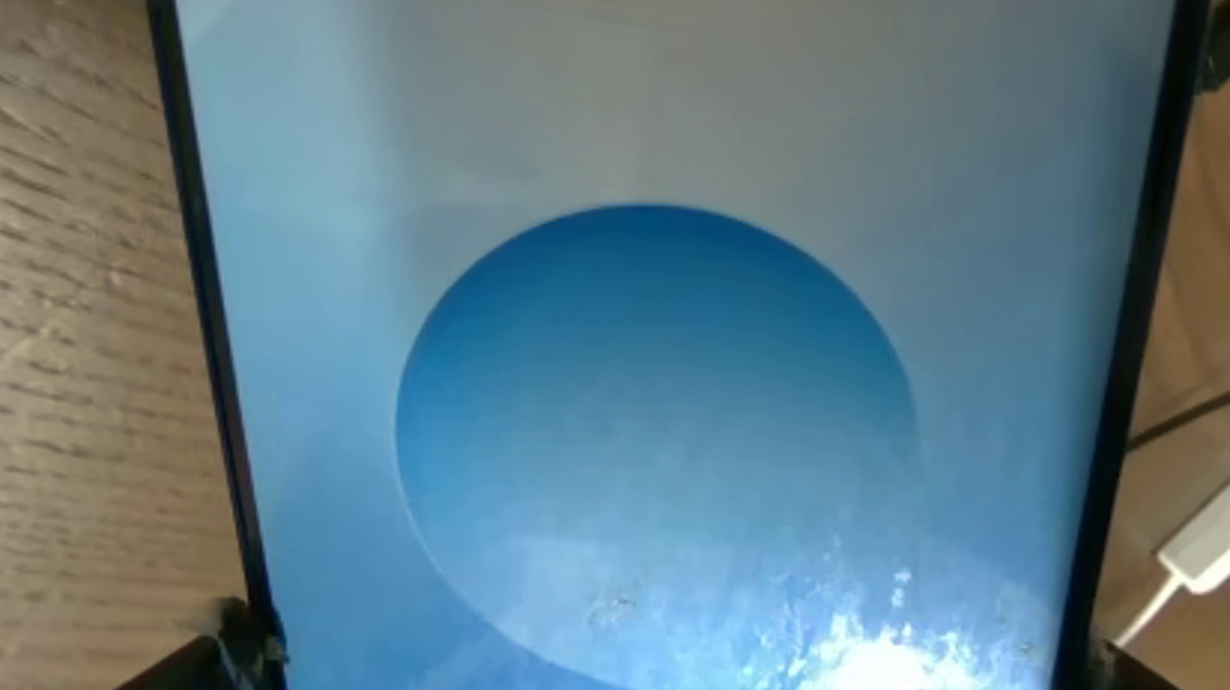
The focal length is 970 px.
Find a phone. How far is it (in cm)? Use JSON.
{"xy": [676, 97], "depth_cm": 7.3}
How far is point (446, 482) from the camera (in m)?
0.085
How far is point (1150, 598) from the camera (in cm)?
54.0
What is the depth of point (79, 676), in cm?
16.3
